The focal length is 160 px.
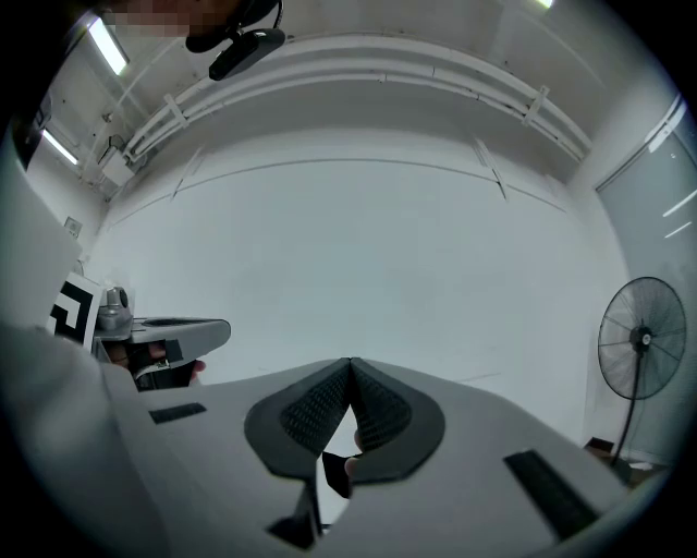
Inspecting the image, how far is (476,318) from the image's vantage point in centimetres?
57.0

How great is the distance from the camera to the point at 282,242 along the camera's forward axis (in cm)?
72.4

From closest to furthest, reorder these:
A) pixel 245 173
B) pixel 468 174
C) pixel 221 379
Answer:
pixel 221 379 < pixel 468 174 < pixel 245 173

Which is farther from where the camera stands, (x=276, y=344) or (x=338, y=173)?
(x=338, y=173)

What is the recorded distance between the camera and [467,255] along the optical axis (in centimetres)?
64.6

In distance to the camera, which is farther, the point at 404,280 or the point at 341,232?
the point at 341,232

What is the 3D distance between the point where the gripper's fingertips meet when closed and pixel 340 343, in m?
0.529

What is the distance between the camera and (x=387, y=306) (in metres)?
0.621

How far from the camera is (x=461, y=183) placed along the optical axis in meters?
0.757

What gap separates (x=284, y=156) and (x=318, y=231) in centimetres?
65.8

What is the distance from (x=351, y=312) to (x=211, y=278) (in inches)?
28.75

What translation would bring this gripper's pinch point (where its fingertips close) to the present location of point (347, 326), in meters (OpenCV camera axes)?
(0.005, 0.133, 0.507)

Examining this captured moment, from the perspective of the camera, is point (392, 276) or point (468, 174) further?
point (468, 174)

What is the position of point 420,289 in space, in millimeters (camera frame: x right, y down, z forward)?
(290, 47, 627)

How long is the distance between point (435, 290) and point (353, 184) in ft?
2.109

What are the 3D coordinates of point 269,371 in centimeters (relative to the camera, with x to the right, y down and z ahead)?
(-32.2, 38.2, 58.3)

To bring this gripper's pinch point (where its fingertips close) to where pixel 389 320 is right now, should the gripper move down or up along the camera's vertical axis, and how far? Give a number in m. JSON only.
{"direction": "down", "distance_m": 0.112}

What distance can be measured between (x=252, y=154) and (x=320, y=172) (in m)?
0.654

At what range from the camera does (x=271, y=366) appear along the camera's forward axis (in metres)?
0.587

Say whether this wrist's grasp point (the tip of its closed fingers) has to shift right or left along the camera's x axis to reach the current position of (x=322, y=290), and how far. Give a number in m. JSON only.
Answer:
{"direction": "left", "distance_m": 0.096}

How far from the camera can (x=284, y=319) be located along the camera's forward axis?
639 millimetres

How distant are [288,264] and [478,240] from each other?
0.899 meters

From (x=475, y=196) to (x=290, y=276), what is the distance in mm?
1056

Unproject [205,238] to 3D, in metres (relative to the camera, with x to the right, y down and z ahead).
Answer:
(-0.835, -0.230, 0.770)

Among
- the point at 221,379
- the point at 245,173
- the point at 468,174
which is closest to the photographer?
the point at 221,379

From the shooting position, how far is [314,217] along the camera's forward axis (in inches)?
29.33

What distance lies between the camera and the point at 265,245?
0.726 meters
